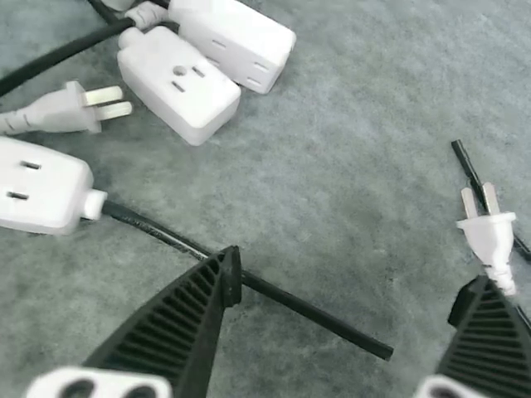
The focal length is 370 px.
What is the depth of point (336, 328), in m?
0.161
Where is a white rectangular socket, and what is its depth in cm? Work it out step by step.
Pixel: (181, 87)
Opposite edges: (122, 34), (223, 124)
Apparent span = sqrt((223 - 122)^2 + (124 - 34)^2) = 135 px
Actual span: about 5.9 cm
Depth = focal length * actual span / apparent span = 370 * 5.9 / 135 = 16.2 cm
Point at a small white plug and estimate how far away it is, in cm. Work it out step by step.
Pixel: (67, 109)
Opposite edges: (65, 87), (66, 131)
Apparent span = sqrt((66 - 65)^2 + (131 - 87)^2) = 44 px
Actual span: about 1.9 cm
Depth = focal length * actual span / apparent span = 370 * 1.9 / 44 = 16.0 cm
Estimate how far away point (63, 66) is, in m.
0.174
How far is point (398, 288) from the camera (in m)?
0.174
